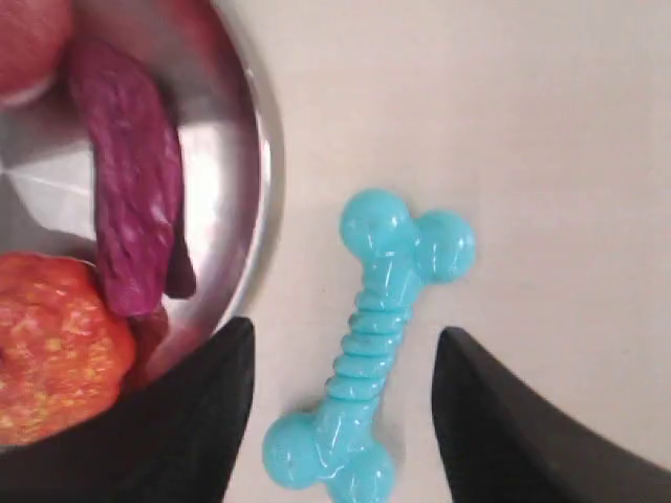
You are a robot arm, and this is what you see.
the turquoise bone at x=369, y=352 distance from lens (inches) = 8.9
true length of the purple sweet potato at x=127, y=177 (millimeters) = 118
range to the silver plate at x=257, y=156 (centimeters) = 24.4
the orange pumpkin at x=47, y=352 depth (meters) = 0.203
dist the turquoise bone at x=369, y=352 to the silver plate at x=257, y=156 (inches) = 4.1
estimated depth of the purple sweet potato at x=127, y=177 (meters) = 0.218
